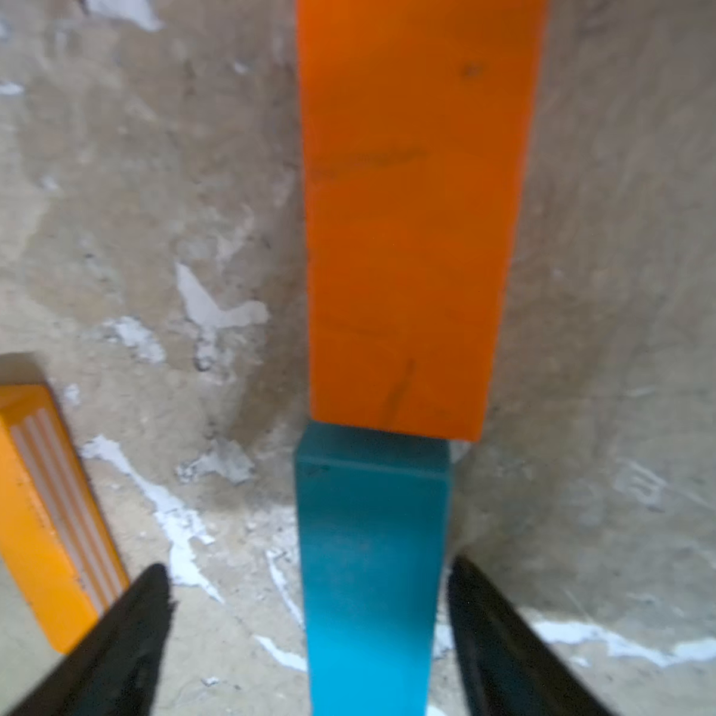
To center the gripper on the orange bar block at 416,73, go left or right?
In the photo, the orange bar block at 416,73 is found to the right of the gripper.

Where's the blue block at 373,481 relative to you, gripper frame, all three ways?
In the end effector's own frame, reaching the blue block at 373,481 takes a move of 1 cm to the right, 4 cm up and 1 cm back.

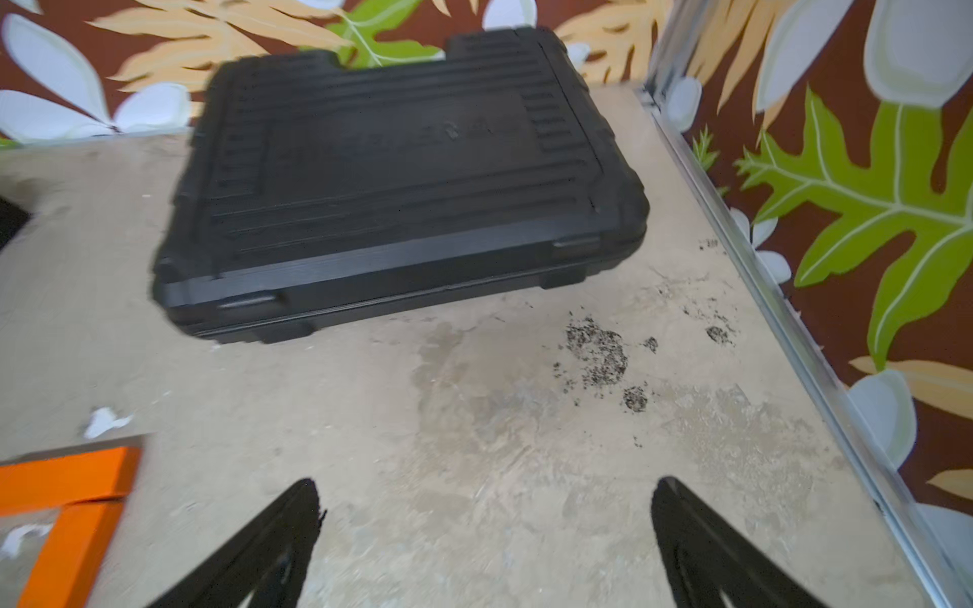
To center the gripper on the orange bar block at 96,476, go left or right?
In the photo, the orange bar block at 96,476 is found to the left of the gripper.

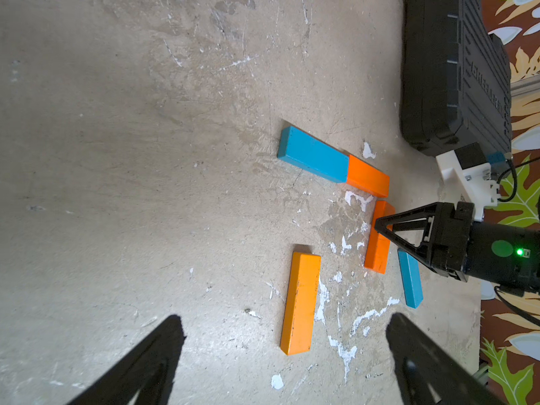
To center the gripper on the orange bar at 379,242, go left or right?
In the photo, the orange bar at 379,242 is found to the right of the gripper.

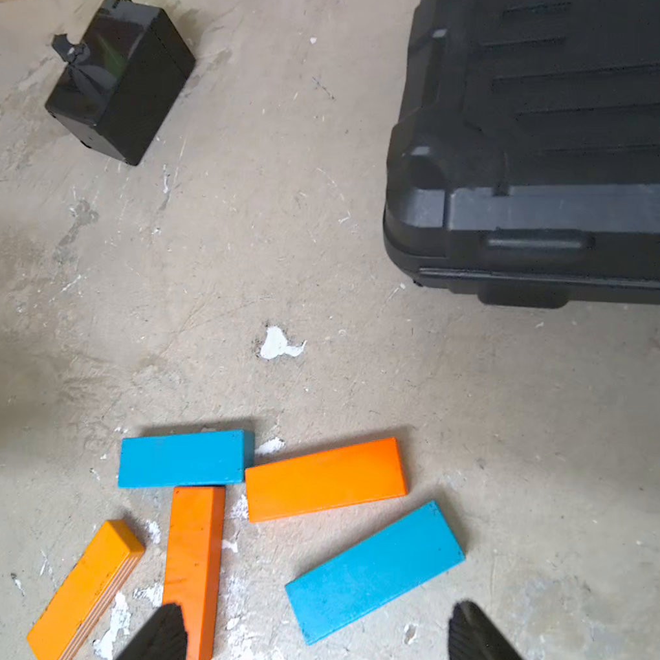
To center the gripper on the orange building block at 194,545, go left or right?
In the photo, the orange building block at 194,545 is found to the left of the gripper.

